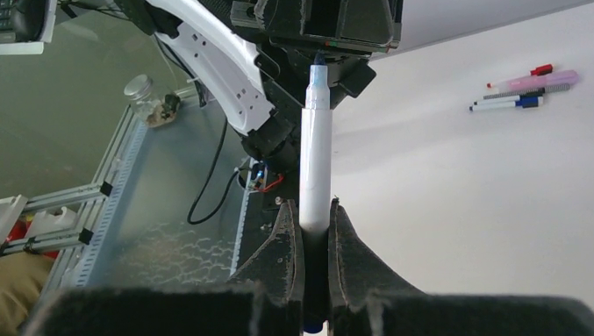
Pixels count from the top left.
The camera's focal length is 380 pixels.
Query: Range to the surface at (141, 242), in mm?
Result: roughly 773 mm
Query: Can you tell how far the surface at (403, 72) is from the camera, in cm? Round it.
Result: roughly 75 cm
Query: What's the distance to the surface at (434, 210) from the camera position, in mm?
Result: roughly 558 mm
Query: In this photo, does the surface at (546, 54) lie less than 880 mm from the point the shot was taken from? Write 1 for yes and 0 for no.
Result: 1
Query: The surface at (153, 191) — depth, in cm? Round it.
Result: roughly 85 cm
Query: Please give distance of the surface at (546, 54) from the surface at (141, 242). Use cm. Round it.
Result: roughly 84 cm
